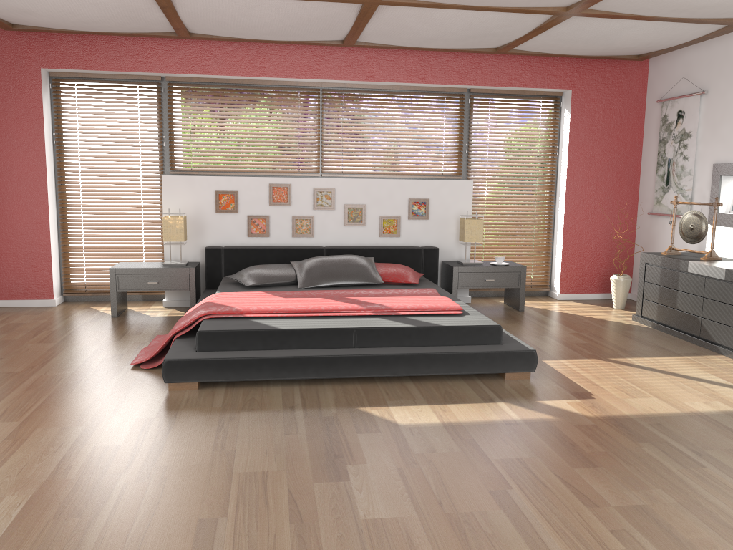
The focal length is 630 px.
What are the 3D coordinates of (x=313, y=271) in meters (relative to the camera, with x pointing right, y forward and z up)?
(-0.44, 5.22, 0.03)

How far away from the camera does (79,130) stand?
5.85 meters

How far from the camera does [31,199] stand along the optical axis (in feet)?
18.5

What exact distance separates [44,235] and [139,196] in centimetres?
90

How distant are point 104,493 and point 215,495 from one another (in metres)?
0.42

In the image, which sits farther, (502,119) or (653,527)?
(502,119)

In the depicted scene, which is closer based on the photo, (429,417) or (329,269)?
(429,417)

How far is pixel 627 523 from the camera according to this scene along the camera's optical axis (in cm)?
223

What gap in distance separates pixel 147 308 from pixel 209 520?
12.8 ft

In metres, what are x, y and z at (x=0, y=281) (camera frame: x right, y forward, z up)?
(-3.30, 5.72, -0.06)

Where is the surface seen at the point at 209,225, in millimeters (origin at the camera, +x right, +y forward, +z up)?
(-1440, 5820, 450)

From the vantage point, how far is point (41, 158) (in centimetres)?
561

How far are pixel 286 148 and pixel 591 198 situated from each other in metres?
3.10

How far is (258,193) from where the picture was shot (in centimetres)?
584

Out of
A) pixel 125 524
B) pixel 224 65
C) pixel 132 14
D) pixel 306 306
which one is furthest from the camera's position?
pixel 224 65

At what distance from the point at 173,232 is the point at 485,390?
10.4 ft

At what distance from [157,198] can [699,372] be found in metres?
4.73

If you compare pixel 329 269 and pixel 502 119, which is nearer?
pixel 329 269

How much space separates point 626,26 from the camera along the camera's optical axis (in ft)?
15.5

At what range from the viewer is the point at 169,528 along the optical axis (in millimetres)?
2158

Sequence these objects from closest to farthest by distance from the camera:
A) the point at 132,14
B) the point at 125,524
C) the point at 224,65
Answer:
the point at 125,524 < the point at 132,14 < the point at 224,65

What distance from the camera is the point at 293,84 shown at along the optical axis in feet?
19.7

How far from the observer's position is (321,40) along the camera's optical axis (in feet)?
18.1
